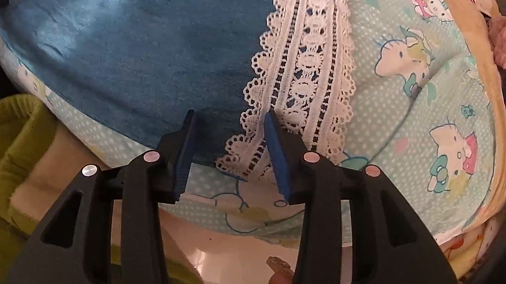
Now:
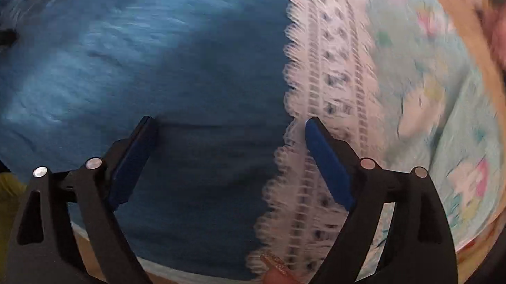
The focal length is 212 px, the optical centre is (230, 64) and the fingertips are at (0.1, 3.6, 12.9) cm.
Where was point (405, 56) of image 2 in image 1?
[391, 20]
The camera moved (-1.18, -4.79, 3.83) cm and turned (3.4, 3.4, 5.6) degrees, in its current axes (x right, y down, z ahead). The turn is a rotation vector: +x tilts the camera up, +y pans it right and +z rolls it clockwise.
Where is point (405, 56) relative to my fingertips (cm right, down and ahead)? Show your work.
Same point in image 1: (391, 20)
Lens distortion: too large to triangulate
Depth ≈ 16.0 cm
Right of the camera ≈ 17.6 cm
Down from the camera ≈ -0.8 cm
Offset = (right, down, depth) − fingertips = (17.6, -0.8, 16.0) − (0.1, 3.6, 12.9) = (17.5, -4.4, 3.1) cm
Would closing now pinch that exact spot? no
